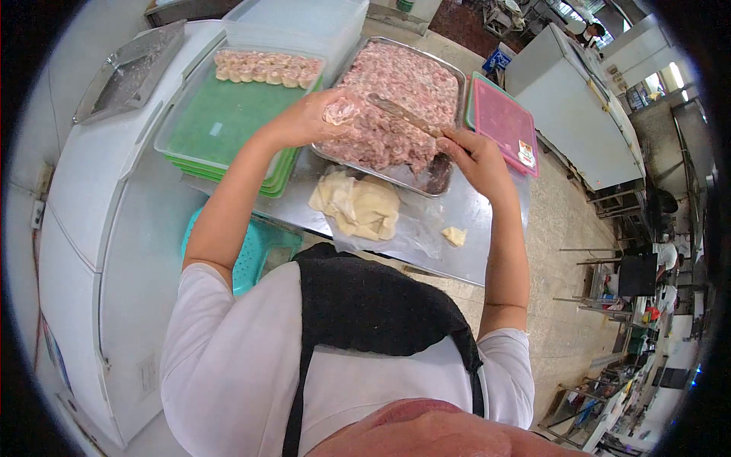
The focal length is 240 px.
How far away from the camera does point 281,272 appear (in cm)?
25.5

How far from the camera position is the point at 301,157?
0.53 meters

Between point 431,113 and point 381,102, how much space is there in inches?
12.83

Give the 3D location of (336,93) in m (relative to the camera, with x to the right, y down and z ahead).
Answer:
(-0.036, -0.177, 0.264)

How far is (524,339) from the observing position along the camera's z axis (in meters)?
0.25

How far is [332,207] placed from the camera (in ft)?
1.69

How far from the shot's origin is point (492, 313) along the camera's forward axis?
0.33m

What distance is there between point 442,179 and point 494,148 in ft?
0.87

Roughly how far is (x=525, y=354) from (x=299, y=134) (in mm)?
414

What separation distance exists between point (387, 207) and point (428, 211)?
0.11 metres

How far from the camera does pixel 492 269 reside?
13.22 inches

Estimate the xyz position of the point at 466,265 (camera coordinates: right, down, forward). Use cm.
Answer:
(26.7, 9.0, 56.9)

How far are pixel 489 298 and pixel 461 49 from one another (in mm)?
2654

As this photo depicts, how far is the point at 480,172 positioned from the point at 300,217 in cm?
38.7

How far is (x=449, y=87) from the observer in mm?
553

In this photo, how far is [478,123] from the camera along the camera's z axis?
58.7 centimetres

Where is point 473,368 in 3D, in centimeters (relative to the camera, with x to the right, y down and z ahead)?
(12.0, 15.0, 20.4)

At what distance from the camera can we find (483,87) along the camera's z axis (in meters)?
0.63
